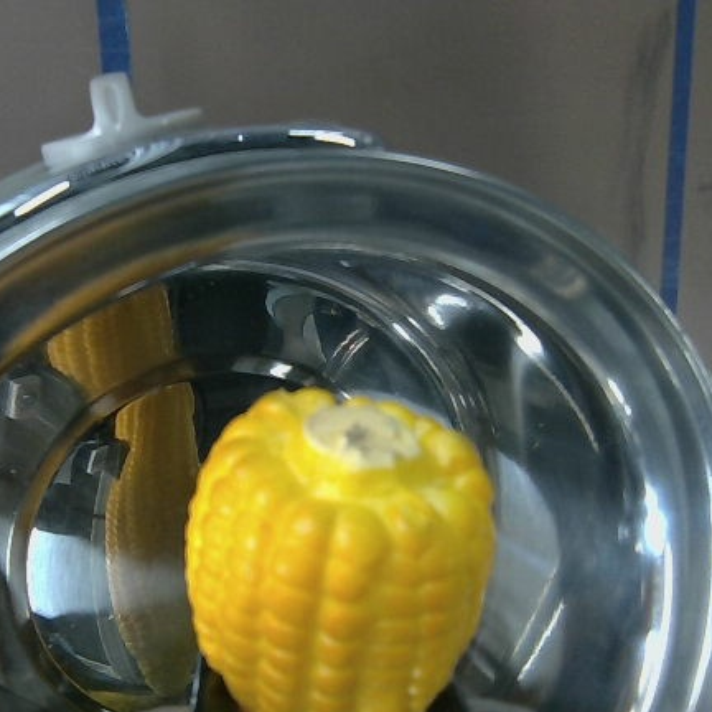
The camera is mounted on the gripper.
For the tool tip to get to the corn at column 340, row 548, move it 0.0cm right, 4.0cm up and 4.3cm back.
